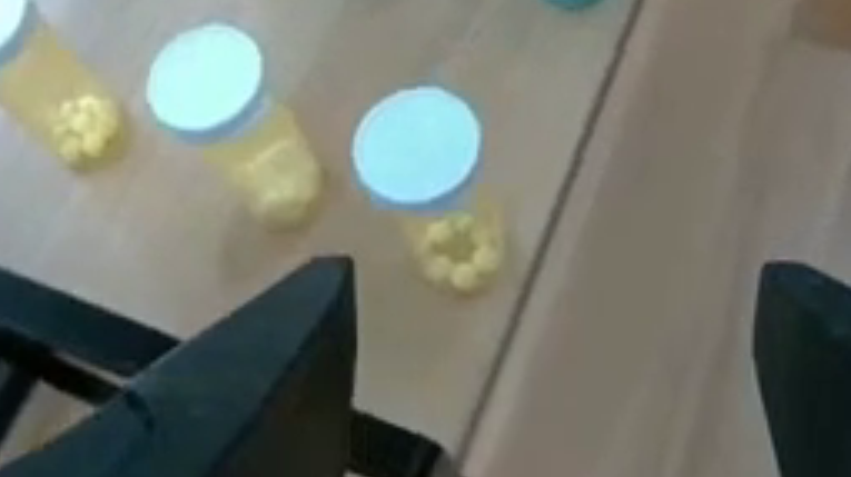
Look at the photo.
The white cap seen at (415,145) is how far from the camera?
221 millimetres
Looking at the white cap seen at (415,145), how wide is it?
26 millimetres
